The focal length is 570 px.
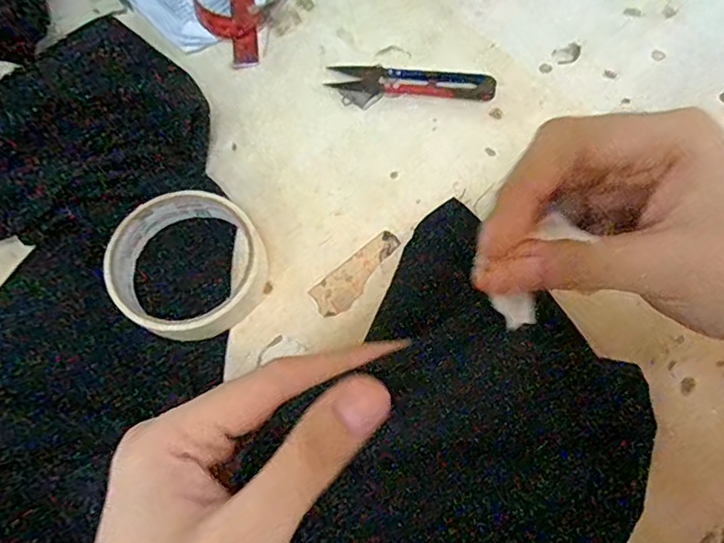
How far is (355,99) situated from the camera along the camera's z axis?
0.402 m

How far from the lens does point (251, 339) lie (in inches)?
13.82

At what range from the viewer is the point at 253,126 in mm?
407

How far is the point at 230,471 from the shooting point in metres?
0.175

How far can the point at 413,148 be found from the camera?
1.260 ft

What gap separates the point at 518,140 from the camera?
1.240 feet

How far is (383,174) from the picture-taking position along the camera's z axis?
38.1 cm

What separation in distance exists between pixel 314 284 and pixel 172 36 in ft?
0.726

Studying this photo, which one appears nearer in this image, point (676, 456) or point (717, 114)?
point (676, 456)

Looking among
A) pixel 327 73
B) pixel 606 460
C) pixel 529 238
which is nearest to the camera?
pixel 529 238

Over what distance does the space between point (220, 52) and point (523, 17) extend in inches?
8.85

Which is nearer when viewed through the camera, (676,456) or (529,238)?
(529,238)

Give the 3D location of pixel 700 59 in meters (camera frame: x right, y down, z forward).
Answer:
(0.244, -0.154, 0.387)

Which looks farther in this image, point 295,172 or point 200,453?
point 295,172

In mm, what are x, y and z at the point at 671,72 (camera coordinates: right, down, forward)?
(222, -143, 386)

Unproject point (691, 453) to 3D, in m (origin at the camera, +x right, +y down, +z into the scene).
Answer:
(0.187, 0.103, 0.298)

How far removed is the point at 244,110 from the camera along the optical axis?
412 millimetres

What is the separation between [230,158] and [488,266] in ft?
0.880

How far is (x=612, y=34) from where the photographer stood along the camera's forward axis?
0.399 metres

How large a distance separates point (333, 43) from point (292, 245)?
162mm

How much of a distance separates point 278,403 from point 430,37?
12.98 inches

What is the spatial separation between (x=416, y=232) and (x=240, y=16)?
216 mm

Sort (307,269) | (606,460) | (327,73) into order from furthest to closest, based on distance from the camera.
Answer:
(327,73) → (307,269) → (606,460)
